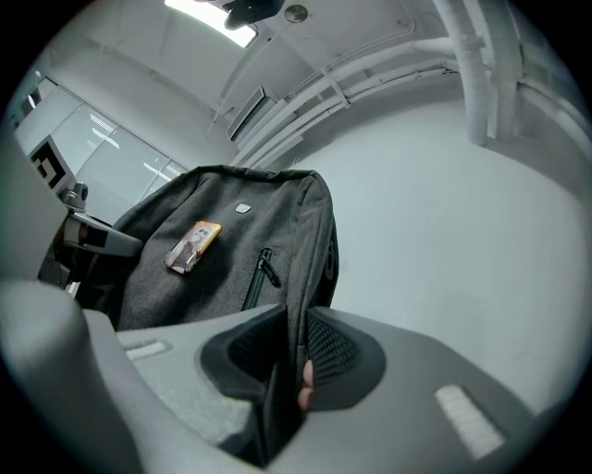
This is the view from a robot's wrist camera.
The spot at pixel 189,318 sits 116 mm from the camera.
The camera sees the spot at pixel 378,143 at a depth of 882 mm.
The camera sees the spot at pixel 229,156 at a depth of 2187 mm.
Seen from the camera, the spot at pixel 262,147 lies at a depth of 1658 mm.
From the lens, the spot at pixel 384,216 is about 639 mm away.
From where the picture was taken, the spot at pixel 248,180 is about 238 mm away.
